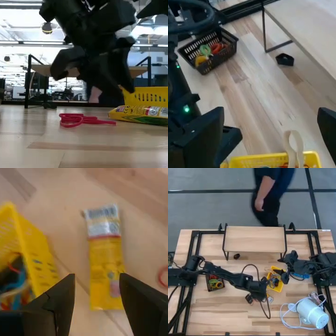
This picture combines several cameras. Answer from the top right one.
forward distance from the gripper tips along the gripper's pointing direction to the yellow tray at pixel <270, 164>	0.138m
